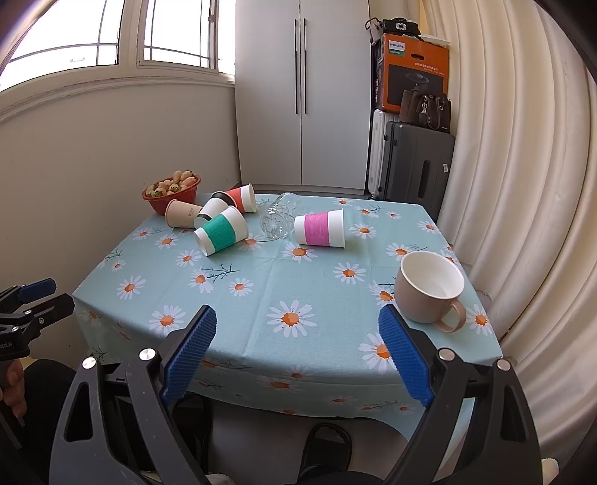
> Give me the depth of the surface at x=346, y=141.
1.54 metres.
> Estimate the distance between the camera and the surface at x=136, y=275.
0.37 metres.
> How much distance separates the camera from the surface at x=358, y=272?
0.38 metres.
> What's the camera-distance offset of the surface at x=311, y=169 beyond the surface at x=212, y=171?
0.30 metres.
> What distance separates the surface at x=373, y=298 from the camera?
0.33 metres.
> Where along the depth axis is the surface at x=341, y=177, counting from the camera?
1.71 metres.
